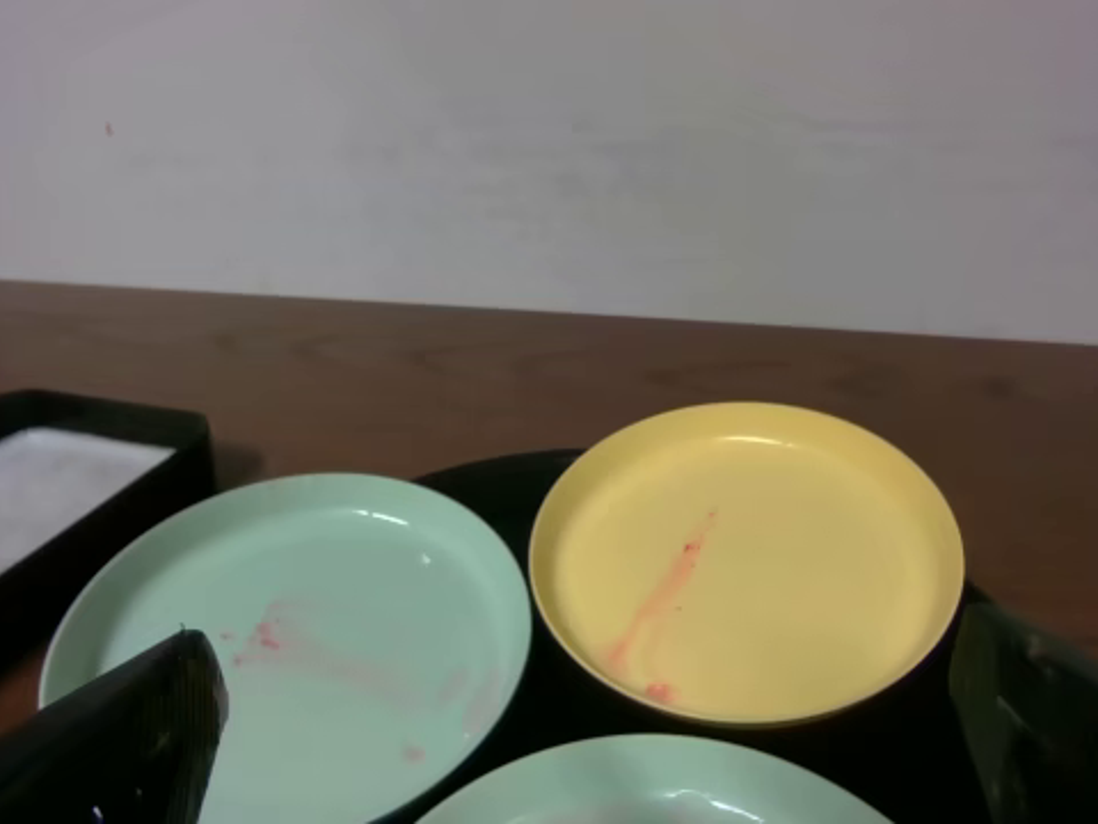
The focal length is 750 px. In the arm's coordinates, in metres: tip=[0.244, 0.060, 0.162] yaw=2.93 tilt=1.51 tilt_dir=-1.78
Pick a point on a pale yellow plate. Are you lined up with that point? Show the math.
Pale yellow plate: pixel (749, 561)
Going straight down, the gripper lands: below the picture
Error right in the picture ≈ 0.071 m
Error up in the picture ≈ 0.195 m
Picture right, in the arm's axes = (cos(yaw), sin(yaw)) = (cos(2.93), sin(2.93)) = (-0.978, 0.210)
Picture up, in the arm's axes = (-sin(yaw), cos(yaw)) = (-0.210, -0.978)
Move = error right × picture right + error up × picture up = 0.071 × (-0.978, 0.210) + 0.195 × (-0.210, -0.978) = (-0.110, -0.176) m
New position = tip + move = (0.244, 0.060) + (-0.110, -0.176) = (0.134, -0.116) m
Length of the move = √((-0.110)² + (-0.176)²) = 0.208 m
Lined up (within 0.02 m)? 0.208 ≥ 0.02, so no
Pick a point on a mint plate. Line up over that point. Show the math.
Mint plate: pixel (298, 630)
Going straight down, the gripper lands: below the picture
Error right in the picture ≈ -0.127 m
Error up in the picture ≈ 0.168 m
Picture right, in the arm's axes = (cos(yaw), sin(yaw)) = (cos(2.93), sin(2.93)) = (-0.978, 0.210)
Picture up, in the arm's axes = (-sin(yaw), cos(yaw)) = (-0.210, -0.978)
Move = error right × picture right + error up × picture up = -0.127 × (-0.978, 0.210) + 0.168 × (-0.210, -0.978) = (0.089, -0.191) m
New position = tip + move = (0.244, 0.060) + (0.089, -0.191) = (0.333, -0.131) m
Length of the move = √(0.089² + (-0.191)²) = 0.211 m
Lined up already (within 0.02 m)? 0.211 ≥ 0.02, so no
